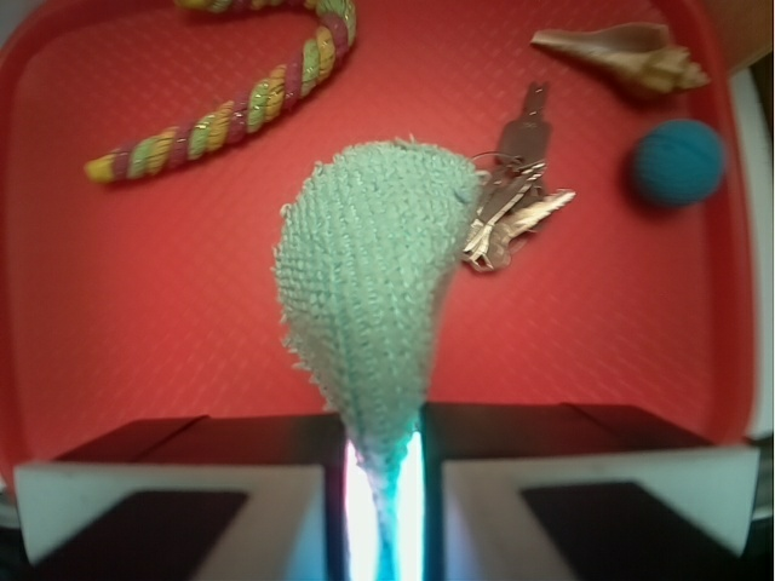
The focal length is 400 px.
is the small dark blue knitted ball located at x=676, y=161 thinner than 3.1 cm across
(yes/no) No.
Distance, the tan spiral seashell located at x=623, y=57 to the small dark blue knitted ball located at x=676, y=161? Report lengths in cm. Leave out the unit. 6.3
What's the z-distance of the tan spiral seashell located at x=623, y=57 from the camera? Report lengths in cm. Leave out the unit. 19.0
